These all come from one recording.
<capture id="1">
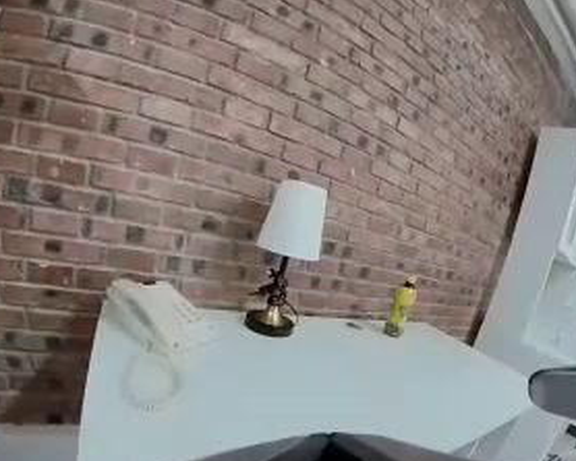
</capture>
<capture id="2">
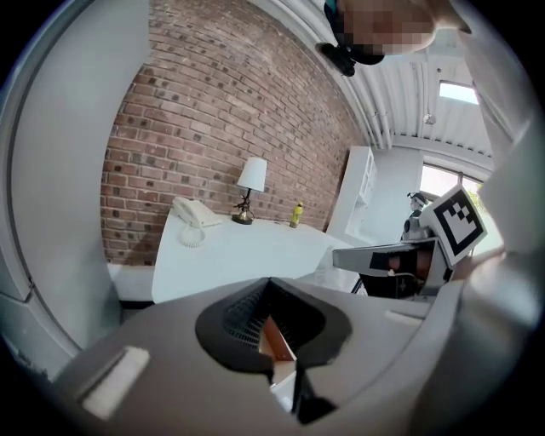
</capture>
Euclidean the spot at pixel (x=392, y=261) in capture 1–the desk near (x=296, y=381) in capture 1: 28.4 inches
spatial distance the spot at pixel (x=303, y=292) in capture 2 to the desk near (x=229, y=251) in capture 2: 14.6 inches
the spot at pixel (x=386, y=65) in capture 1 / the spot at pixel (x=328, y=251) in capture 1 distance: 25.7 inches
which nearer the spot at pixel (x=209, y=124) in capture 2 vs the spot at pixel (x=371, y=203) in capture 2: the spot at pixel (x=209, y=124) in capture 2
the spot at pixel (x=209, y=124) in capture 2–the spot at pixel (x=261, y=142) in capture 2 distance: 13.9 inches
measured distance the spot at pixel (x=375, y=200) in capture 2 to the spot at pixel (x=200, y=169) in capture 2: 123.1 inches
